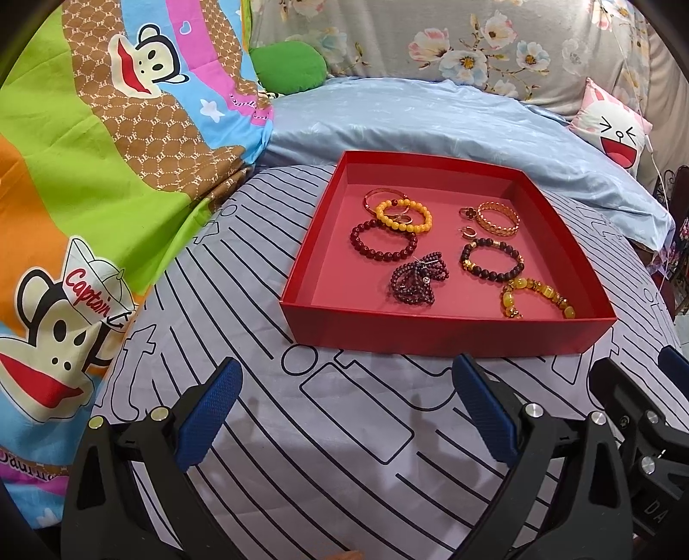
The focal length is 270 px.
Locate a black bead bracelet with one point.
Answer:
[492,259]

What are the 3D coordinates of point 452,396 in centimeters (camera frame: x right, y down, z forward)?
(6.9, 7.5, 14.8)

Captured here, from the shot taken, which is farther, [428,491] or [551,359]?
[551,359]

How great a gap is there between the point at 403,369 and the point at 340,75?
122.7 centimetres

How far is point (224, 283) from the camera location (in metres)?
0.23

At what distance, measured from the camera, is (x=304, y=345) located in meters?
0.18

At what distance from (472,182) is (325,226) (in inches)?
8.17

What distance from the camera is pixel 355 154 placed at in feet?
0.98

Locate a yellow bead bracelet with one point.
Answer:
[403,216]

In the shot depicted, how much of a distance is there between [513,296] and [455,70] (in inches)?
45.60

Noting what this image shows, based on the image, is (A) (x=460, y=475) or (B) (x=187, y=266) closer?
(A) (x=460, y=475)

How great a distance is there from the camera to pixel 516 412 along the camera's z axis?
0.06 meters

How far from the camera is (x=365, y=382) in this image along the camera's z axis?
16.1 cm

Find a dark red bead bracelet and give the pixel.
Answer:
[382, 241]

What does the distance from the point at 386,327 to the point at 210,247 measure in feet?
0.71

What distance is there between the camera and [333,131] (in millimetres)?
420

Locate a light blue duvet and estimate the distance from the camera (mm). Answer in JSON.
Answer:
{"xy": [431, 116], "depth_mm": 481}

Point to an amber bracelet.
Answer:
(536,297)

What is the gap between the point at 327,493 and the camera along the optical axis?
114 millimetres

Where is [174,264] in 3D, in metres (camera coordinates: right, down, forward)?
(-0.189, -0.017, 0.251)

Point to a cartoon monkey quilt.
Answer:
(86,172)

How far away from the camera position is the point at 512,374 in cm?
15.1

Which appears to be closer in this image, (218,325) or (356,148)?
(218,325)
